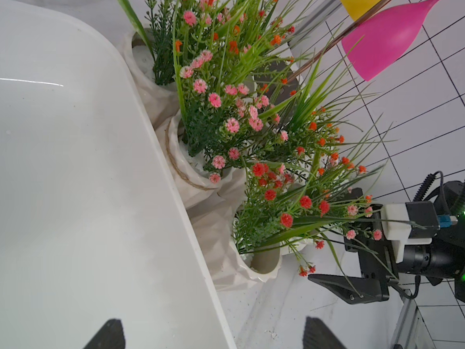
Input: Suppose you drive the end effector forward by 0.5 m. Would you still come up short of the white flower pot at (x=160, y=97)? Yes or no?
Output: no
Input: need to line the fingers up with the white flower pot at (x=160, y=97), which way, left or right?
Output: left
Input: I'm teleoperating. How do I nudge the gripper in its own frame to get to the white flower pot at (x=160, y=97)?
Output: left 0.046 m, up 0.036 m, forward 0.205 m
